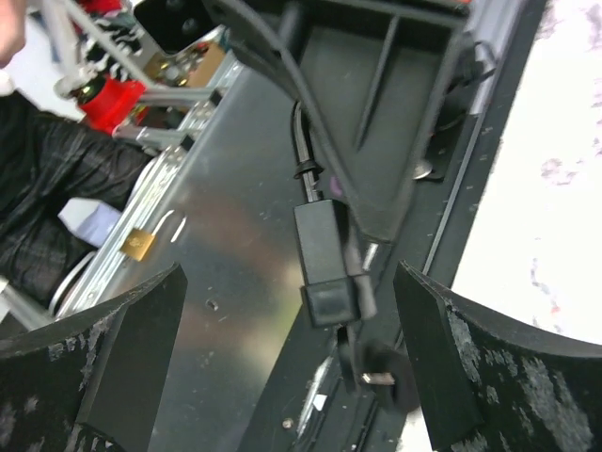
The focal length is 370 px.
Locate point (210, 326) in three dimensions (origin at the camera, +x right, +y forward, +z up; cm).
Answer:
(-12.8, 50.8, -13.5)

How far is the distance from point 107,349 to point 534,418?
0.303ft

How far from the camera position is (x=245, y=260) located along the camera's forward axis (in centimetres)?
53.5

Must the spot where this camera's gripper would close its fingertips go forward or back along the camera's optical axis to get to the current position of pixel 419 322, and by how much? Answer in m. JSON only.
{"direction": "back", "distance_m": 0.032}

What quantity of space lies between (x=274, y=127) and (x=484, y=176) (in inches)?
14.17

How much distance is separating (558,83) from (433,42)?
430 mm

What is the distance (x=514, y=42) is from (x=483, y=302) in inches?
14.81

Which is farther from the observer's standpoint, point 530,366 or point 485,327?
point 485,327

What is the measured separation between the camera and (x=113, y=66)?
1.707m

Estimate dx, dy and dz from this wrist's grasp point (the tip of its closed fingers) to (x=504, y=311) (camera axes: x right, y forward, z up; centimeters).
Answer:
(20.4, 21.1, -6.2)

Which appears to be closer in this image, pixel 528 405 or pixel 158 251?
pixel 528 405

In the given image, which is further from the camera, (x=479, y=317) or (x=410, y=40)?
(x=410, y=40)

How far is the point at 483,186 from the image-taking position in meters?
0.433

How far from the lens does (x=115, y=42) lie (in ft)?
5.809

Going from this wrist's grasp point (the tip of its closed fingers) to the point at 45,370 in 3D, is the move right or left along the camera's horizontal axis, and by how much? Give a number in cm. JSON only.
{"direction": "left", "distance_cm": 4.3}

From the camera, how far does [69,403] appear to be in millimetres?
76

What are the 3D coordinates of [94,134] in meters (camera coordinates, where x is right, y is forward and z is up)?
(-0.490, 0.857, 0.220)

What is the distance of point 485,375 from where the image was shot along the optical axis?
7.5 centimetres

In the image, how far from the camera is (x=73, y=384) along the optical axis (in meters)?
0.078

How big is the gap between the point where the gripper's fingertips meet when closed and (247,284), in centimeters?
37.5

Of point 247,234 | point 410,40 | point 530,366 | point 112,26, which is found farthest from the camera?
point 112,26

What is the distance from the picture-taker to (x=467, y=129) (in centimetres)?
47.5

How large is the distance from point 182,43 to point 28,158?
790 mm

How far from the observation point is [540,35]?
0.495 m

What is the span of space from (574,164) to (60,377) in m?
0.481

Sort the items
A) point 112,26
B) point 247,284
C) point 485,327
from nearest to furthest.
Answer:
point 485,327, point 247,284, point 112,26

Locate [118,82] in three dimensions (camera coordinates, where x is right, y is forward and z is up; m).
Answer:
(-0.456, 0.899, 0.358)
